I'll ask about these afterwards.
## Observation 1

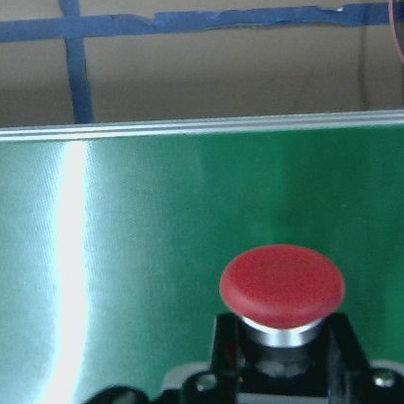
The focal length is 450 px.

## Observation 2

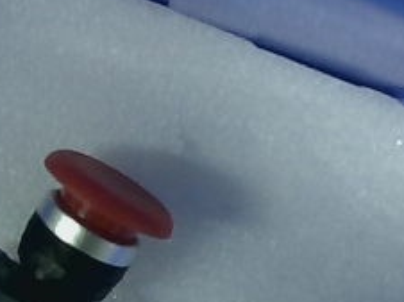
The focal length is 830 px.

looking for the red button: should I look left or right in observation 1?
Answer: right
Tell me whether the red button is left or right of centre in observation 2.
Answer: left
